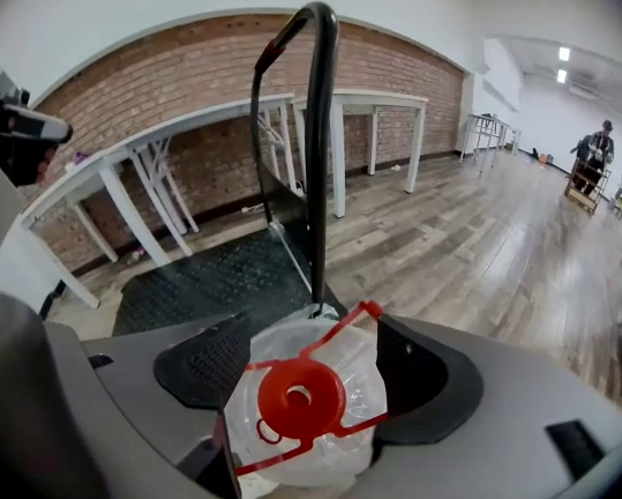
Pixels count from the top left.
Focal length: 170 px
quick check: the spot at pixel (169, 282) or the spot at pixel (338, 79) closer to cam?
That's the spot at pixel (169, 282).
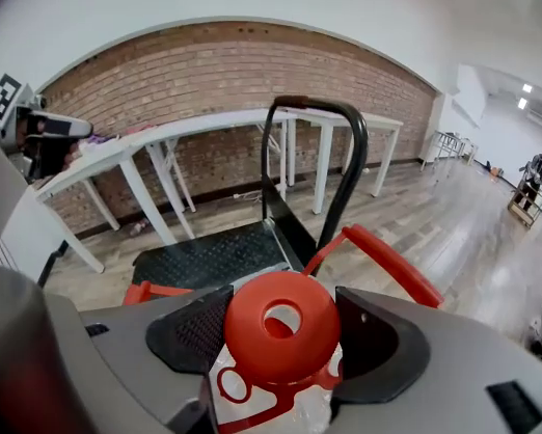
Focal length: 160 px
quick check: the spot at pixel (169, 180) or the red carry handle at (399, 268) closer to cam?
That's the red carry handle at (399, 268).
